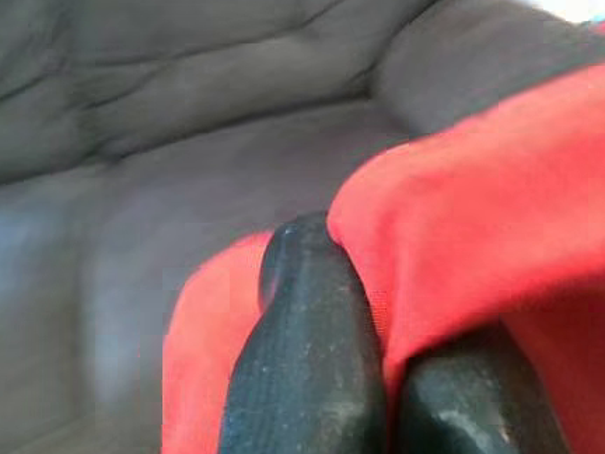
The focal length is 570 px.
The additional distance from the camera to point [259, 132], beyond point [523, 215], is 0.807 m.
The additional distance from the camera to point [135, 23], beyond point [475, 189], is 0.815 m.
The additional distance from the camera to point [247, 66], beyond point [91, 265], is 0.207 m.
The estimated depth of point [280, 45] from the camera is 0.901 m.
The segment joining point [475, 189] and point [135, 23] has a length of 0.918 m.
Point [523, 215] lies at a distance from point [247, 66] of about 0.885 m.
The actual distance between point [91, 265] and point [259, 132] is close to 0.321 m.
